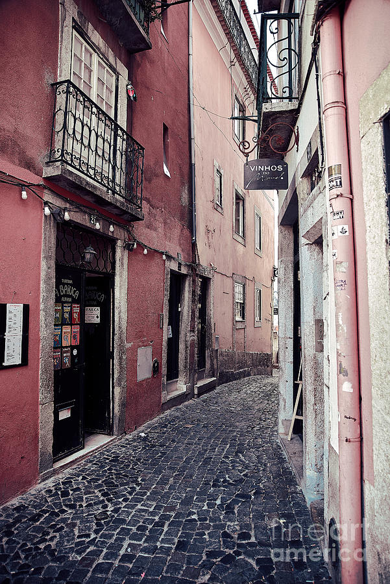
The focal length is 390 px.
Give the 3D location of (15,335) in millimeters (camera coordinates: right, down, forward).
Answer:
(-1830, 441, 3953)

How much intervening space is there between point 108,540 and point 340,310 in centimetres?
259

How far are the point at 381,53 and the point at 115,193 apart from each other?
4.23m

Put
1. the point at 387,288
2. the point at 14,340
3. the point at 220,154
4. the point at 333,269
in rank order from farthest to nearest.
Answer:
the point at 220,154 > the point at 14,340 > the point at 333,269 > the point at 387,288

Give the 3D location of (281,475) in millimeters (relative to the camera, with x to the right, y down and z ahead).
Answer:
(1004, 2132, 4500)

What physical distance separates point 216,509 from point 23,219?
11.5 ft

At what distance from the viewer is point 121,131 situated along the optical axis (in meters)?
5.84

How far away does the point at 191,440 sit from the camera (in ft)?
19.1

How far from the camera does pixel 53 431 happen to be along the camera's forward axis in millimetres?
4523

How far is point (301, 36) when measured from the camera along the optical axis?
4.42 meters

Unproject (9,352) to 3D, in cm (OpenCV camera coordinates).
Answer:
(-185, 61, 386)

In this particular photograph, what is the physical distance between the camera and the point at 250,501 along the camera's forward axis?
384 cm

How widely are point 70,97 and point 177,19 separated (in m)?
5.42

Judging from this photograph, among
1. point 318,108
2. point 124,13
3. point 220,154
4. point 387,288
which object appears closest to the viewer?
point 387,288

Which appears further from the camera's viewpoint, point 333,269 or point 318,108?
point 318,108

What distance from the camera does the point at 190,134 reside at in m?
9.16

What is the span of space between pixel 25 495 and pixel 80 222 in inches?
124

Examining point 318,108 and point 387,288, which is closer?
point 387,288

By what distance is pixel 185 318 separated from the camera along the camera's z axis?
349 inches

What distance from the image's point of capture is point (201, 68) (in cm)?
1005

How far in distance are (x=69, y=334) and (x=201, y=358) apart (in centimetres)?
561

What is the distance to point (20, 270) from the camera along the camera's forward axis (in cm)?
404
